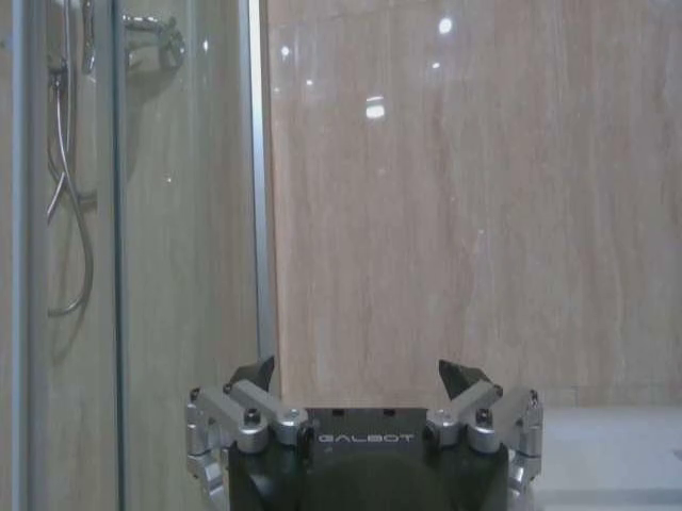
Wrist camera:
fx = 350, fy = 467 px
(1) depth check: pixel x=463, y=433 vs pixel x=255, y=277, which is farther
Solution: pixel x=255, y=277
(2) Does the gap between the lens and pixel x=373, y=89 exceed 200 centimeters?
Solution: no
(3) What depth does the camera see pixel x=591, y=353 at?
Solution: approximately 57.5 centimeters
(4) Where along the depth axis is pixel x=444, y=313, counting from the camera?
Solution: approximately 62.1 centimeters
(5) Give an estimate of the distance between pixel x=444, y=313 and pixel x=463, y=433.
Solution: approximately 52.1 centimeters
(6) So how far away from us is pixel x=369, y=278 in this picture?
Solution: approximately 64.9 centimeters
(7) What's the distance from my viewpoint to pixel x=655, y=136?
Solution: approximately 59.2 centimeters
